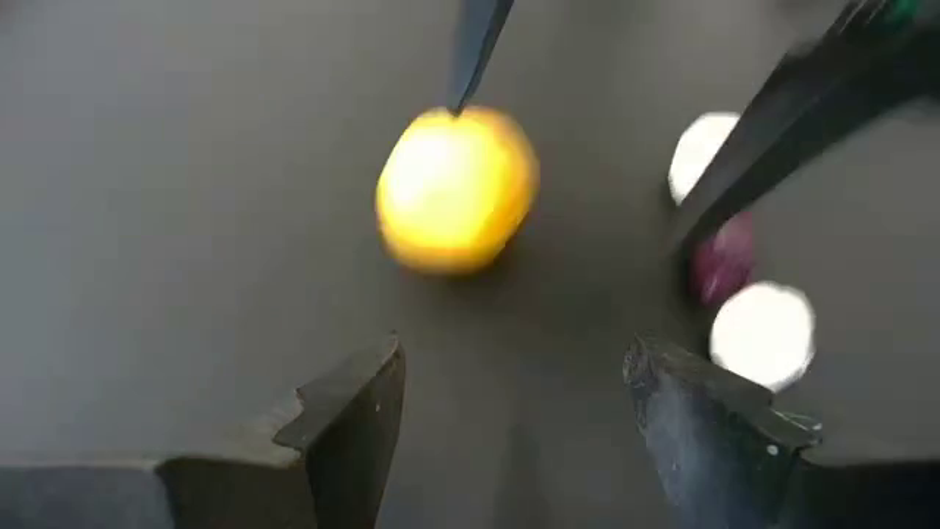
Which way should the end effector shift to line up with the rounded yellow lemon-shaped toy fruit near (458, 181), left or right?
Left, that's it.

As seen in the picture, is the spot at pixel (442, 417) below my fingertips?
Yes.

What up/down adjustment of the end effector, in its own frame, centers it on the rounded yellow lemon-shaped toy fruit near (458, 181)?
The rounded yellow lemon-shaped toy fruit near (458, 181) is 2.9 centimetres up.

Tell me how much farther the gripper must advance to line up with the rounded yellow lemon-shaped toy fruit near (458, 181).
5.9 centimetres more.

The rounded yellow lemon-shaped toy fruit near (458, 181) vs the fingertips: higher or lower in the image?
The rounded yellow lemon-shaped toy fruit near (458, 181) is higher in the image.

